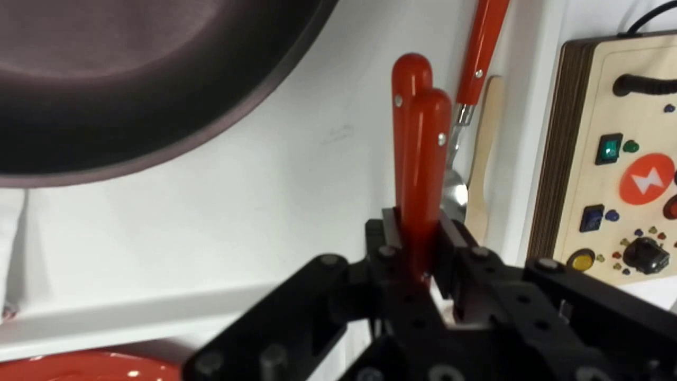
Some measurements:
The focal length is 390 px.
1. Tell me how far into the scene pixel (45, 133) sits, measured from the camera.
[a] 194 mm
[b] 95 mm
[a]
2. quick check: pixel (185, 33) or pixel (390, 256) closer to cam?
[a] pixel (390, 256)
[b] pixel (185, 33)
[a]
3. What's the z-distance of pixel (534, 97) from the camera?
[a] 153 mm
[b] 227 mm
[b]
